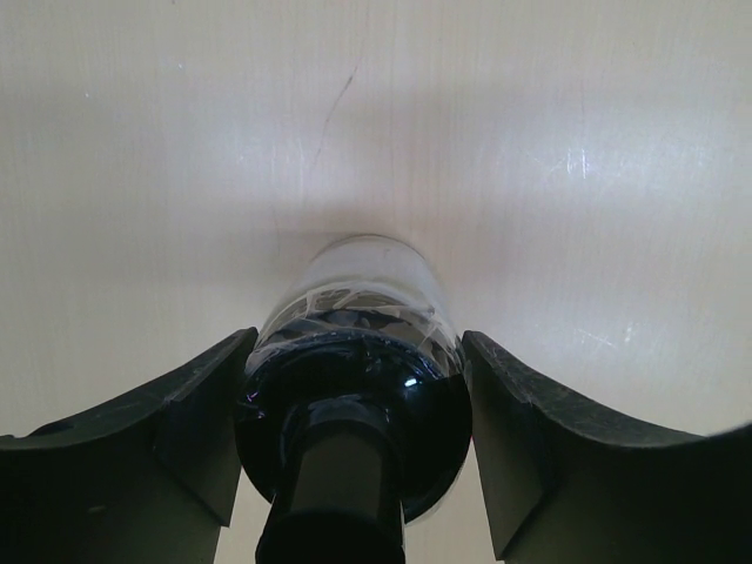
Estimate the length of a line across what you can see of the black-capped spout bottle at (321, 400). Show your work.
Real size ~ 5.3 cm
Edges: (239, 400), (469, 400)
Apparent size = 469 - 239 = 230 px
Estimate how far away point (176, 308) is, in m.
0.215
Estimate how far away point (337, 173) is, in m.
0.197
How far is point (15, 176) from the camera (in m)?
0.198
